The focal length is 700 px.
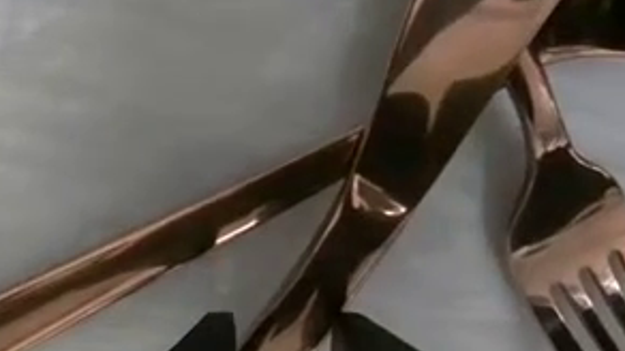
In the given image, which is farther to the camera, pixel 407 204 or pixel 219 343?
pixel 407 204

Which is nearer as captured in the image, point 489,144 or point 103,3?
point 103,3

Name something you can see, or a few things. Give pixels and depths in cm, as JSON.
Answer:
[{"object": "fork", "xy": [591, 285], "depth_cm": 13.2}]

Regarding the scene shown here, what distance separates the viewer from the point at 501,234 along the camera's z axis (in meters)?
0.130

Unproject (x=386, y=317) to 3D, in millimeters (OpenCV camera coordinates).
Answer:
(13, 27, 130)

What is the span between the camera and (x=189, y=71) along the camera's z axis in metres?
0.110

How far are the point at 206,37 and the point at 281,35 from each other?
1.2 cm

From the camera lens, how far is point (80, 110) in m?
0.108

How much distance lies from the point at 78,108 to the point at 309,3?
4.0 cm

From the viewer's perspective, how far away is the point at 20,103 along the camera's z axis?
4.16 inches

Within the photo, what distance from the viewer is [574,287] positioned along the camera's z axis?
0.132m

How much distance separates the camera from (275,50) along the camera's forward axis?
0.368 ft

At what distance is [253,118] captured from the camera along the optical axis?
0.376 ft

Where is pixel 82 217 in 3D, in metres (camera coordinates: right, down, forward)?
(-0.039, 0.007, 0.113)

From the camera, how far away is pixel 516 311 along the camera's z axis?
136mm

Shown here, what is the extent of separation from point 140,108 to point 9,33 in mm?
23

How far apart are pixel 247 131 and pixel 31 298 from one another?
4.7 centimetres
